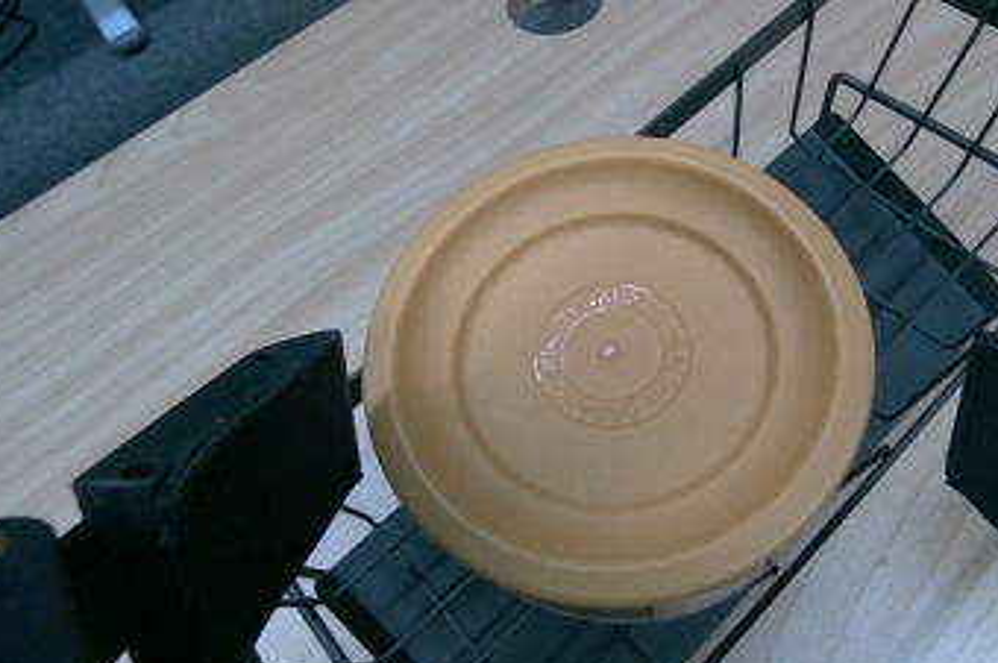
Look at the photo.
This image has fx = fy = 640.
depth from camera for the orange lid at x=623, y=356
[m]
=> 0.104 meters
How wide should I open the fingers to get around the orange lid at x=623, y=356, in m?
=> 0.076 meters
